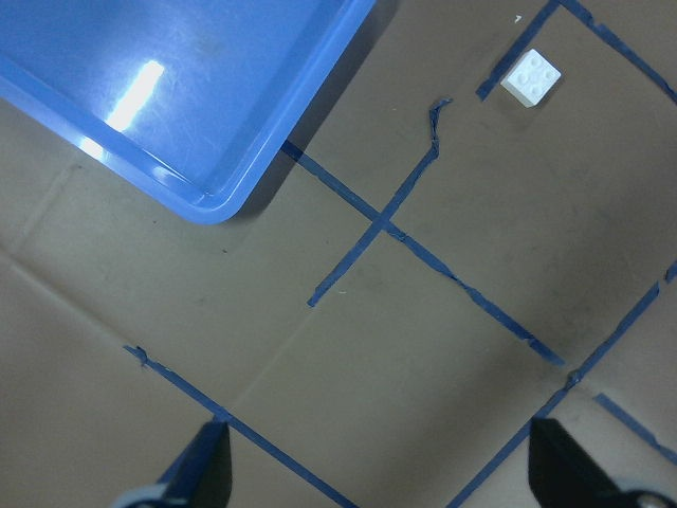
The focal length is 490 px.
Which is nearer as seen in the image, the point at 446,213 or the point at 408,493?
the point at 446,213

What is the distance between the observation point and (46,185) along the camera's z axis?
1.454 feet

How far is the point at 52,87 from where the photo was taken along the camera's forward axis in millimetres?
428

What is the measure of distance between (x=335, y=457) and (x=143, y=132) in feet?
1.157

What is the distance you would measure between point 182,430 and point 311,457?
12.9cm

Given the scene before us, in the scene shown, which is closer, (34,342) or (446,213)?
(446,213)

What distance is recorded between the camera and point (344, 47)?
1.276 feet

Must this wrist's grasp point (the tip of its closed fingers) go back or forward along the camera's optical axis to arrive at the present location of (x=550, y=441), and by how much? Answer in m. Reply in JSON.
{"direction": "back", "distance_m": 0.030}

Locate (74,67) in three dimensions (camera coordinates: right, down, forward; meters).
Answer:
(-0.230, -0.162, 0.424)

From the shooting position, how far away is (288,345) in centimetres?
46.3

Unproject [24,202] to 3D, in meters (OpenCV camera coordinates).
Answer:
(-0.287, -0.047, 0.446)

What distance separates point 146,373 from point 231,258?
14.0 cm

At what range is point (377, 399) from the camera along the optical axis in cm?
47.1

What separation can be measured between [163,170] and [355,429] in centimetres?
30.0

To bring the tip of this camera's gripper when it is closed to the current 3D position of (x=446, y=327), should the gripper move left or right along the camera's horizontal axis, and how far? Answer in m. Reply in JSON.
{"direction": "right", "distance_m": 0.087}

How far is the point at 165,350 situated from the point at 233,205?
0.162 meters

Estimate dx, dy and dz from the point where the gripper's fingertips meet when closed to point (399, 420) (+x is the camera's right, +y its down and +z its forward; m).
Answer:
(0.045, 0.103, 0.314)

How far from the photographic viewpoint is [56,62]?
424mm

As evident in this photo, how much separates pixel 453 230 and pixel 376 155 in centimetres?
9.6

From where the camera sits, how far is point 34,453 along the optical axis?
488 mm

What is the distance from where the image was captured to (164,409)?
47.6 cm

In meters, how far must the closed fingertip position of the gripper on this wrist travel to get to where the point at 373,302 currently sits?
0.296

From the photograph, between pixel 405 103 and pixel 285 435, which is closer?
pixel 405 103

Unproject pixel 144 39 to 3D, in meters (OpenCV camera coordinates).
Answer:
(-0.168, -0.183, 0.419)

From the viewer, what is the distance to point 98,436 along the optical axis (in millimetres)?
483
